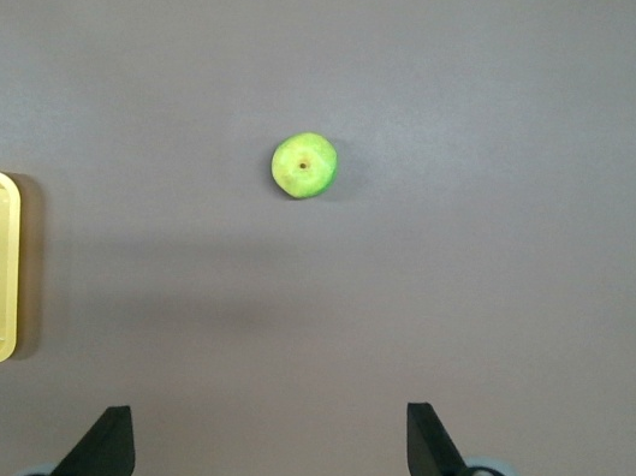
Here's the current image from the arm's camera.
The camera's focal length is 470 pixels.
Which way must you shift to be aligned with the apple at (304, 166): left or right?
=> right
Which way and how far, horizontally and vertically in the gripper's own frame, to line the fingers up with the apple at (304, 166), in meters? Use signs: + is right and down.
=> 0.019, -0.105
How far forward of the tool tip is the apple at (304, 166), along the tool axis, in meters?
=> 0.406
